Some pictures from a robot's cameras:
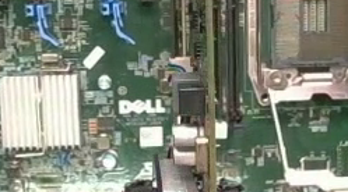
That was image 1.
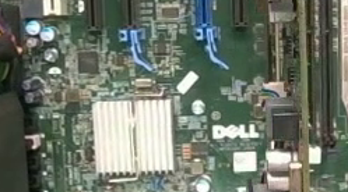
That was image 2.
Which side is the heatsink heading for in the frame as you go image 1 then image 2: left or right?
Right
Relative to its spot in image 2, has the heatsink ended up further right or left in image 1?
Left
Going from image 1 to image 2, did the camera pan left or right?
Left
